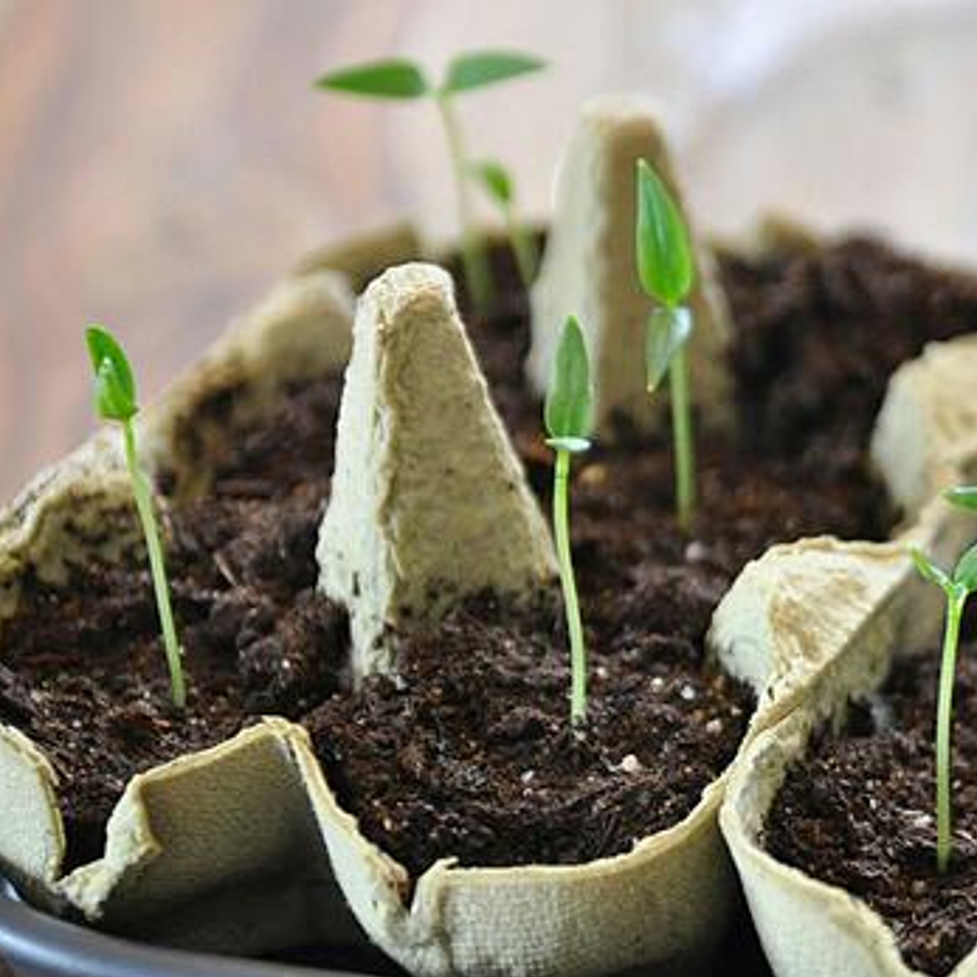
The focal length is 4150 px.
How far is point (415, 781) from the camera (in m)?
0.46
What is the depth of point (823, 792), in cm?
46.4
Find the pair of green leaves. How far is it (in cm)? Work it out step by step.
Position in the image: (418, 80)
Opposite edges: (316, 85), (544, 63)
Span in pixels = sqrt((544 - 316)**2 + (85 - 63)**2) = 229 px
True span ~ 3.0 cm
Distance = focal length * true span / span in pixels = 4150 * 3.0 / 229 = 54.4 cm
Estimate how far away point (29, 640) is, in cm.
48.6
